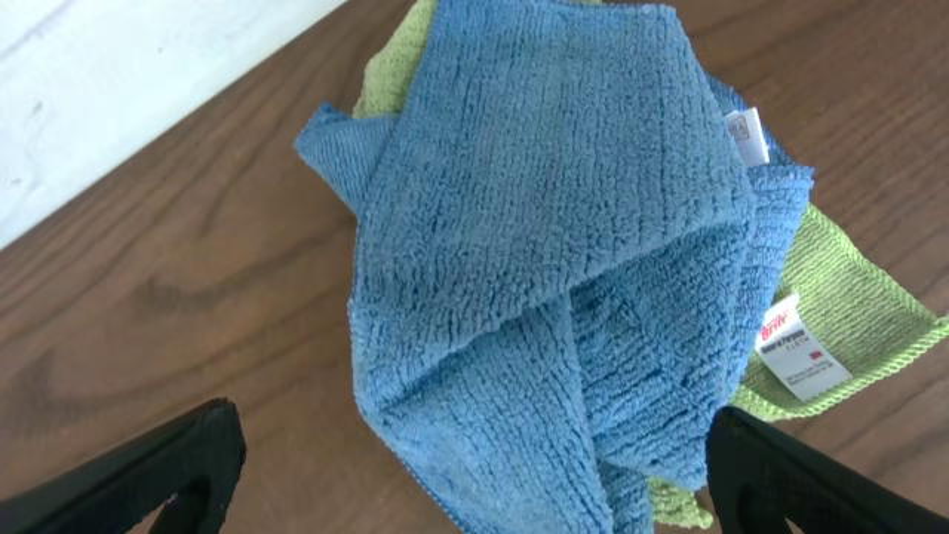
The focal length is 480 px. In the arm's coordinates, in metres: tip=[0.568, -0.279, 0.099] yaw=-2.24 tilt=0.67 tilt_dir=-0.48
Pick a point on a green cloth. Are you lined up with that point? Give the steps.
Green cloth: pixel (875, 327)
Spot straight below the gripper: (496, 418)
Gap right in the image ≈ 0.135 m
Gap up in the image ≈ 0.030 m
Image right, in the arm's axes = (cos(yaw), sin(yaw)) = (cos(-2.24), sin(-2.24)) = (-0.620, -0.784)
Image up, in the arm's axes = (-sin(yaw), cos(yaw)) = (0.784, -0.620)
Move = gap right × image right + gap up × image up = 0.135 × (-0.620, -0.784) + 0.030 × (0.784, -0.620) = (-0.060, -0.124) m
New position = tip + move = (0.568, -0.279) + (-0.060, -0.124) = (0.508, -0.403) m
Length of the move = √((-0.060)² + (-0.124)²) = 0.138 m
Lined up (within 0.02 m)? 0.138 ≥ 0.02, so no
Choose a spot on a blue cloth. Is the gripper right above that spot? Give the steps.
Blue cloth: pixel (574, 239)
Spot straight below the gripper: (496, 418)
Gap right in the image ≈ 0.025 m
Gap up in the image ≈ 0.054 m
Image right, in the arm's axes = (cos(yaw), sin(yaw)) = (cos(-2.24), sin(-2.24)) = (-0.620, -0.784)
Image up, in the arm's axes = (-sin(yaw), cos(yaw)) = (0.784, -0.620)
Move = gap right × image right + gap up × image up = 0.025 × (-0.620, -0.784) + 0.054 × (0.784, -0.620) = (0.027, -0.053) m
New position = tip + move = (0.568, -0.279) + (0.027, -0.053) = (0.595, -0.332) m
Length of the move = √(0.027² + (-0.053)²) = 0.059 m
Lined up (within 0.02 m)? 0.059 ≥ 0.02, so no
